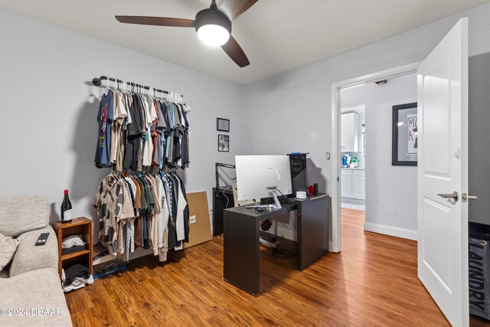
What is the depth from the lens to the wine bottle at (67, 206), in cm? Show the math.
Edge pixels: (66, 189), (66, 222)
Physical size across the line of sight ≈ 31.5 cm
Size in the image = 222 − 189 = 33 px
Focal length ≈ 230 px
Distance from the camera = focal length × physical size ÷ size in the image = 230 × 31.5 ÷ 33 = 219.5 cm
